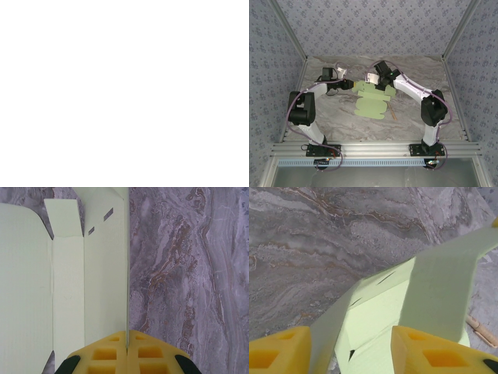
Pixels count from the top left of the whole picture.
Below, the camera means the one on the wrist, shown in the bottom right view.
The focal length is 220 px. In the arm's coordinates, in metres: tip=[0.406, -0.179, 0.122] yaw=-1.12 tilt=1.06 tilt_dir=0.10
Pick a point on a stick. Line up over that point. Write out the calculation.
Stick: at (482, 331)
Going straight down, the gripper lands at: (282, 356)
Gap right in the image ≈ 0.308 m
Gap up in the image ≈ 0.050 m
Image right, in the arm's axes = (cos(yaw), sin(yaw)) = (cos(-1.12), sin(-1.12)) = (0.436, -0.900)
Image up, in the arm's axes = (-sin(yaw), cos(yaw)) = (0.900, 0.436)
Move = gap right × image right + gap up × image up = 0.308 × (0.436, -0.900) + 0.050 × (0.900, 0.436) = (0.179, -0.255) m
New position = tip + move = (0.406, -0.179) + (0.179, -0.255) = (0.585, -0.434) m
Distance to move = √(0.179² + (-0.255)²) = 0.312 m
Lined up before the move (within 0.02 m)? 0.312 ≥ 0.02, so no
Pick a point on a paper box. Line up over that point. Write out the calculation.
Paper box: at (378, 312)
Going straight down, the gripper lands at: (282, 356)
Gap right in the image ≈ 0.099 m
Gap up in the image ≈ 0.050 m
Image right, in the arm's axes = (cos(yaw), sin(yaw)) = (cos(-1.12), sin(-1.12)) = (0.436, -0.900)
Image up, in the arm's axes = (-sin(yaw), cos(yaw)) = (0.900, 0.436)
Move = gap right × image right + gap up × image up = 0.099 × (0.436, -0.900) + 0.050 × (0.900, 0.436) = (0.088, -0.067) m
New position = tip + move = (0.406, -0.179) + (0.088, -0.067) = (0.494, -0.246) m
Distance to move = √(0.088² + (-0.067)²) = 0.111 m
Lined up before the move (within 0.02 m)? 0.111 ≥ 0.02, so no
